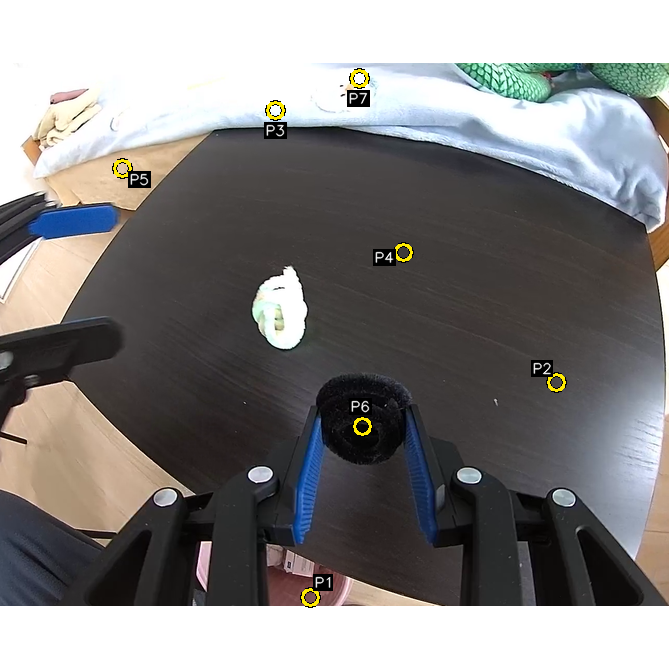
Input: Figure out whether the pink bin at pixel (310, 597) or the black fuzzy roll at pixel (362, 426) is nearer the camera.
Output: The black fuzzy roll
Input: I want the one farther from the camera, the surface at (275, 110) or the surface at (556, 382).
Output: The surface at (275, 110)
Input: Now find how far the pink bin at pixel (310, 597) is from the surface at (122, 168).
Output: About 928 mm
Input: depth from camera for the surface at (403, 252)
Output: About 234 mm
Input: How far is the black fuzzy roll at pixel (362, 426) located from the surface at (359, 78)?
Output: About 407 mm
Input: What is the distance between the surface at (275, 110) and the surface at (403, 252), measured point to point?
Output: About 282 mm
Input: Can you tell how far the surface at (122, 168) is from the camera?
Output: About 565 mm
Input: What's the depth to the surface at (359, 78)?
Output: About 307 mm
